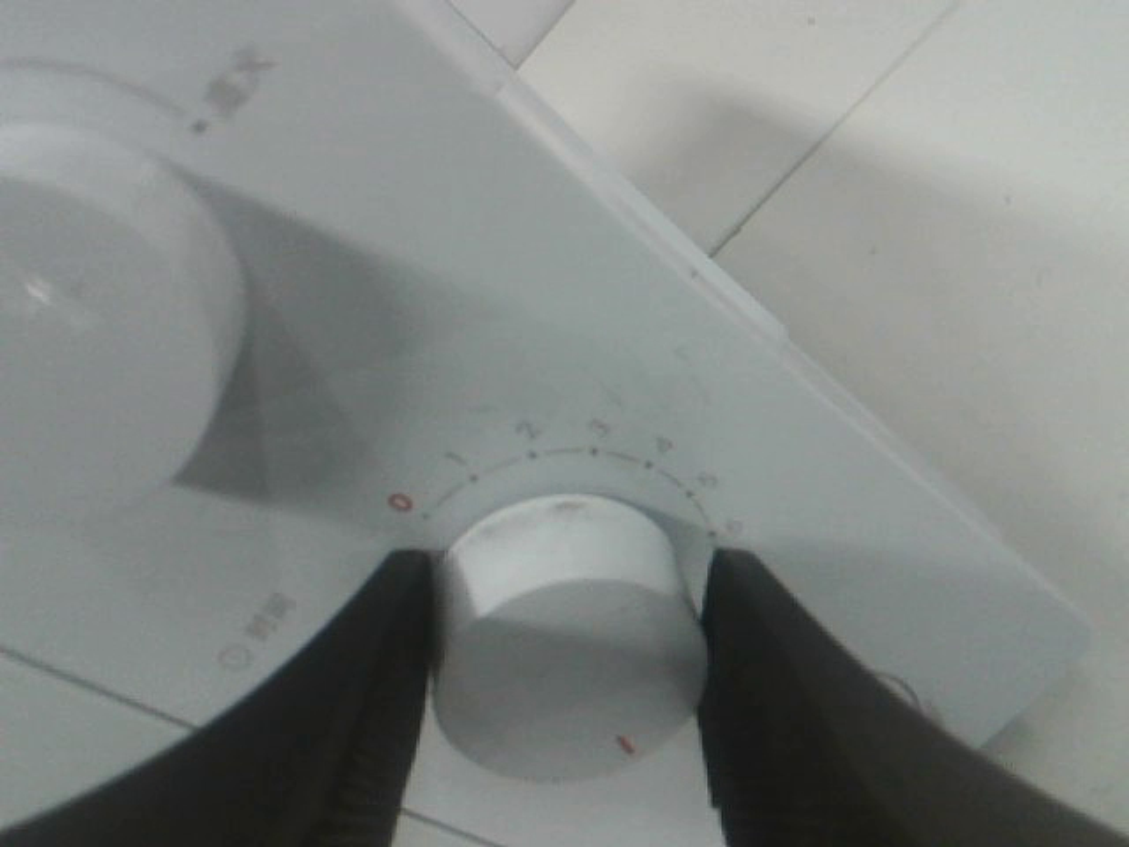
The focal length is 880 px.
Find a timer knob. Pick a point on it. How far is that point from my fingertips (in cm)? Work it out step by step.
Where the fingertips would meet: at (566, 621), depth ≈ 12.0 cm
Timer knob: at (561, 678), depth ≈ 11.0 cm
Forward = object depth − fingertip depth = 11.0 − 12.0 = -1.0 cm
Right of the fingertips ≈ -0.1 cm
Down from the fingertips ≈ 0.4 cm
Straight-line distance = √(forward² + right² + down²) = √((-1.0)² + (-0.1)² + 0.4²) = 1.1 cm
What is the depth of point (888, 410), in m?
0.26
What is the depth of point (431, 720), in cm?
13.2
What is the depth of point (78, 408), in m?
0.09
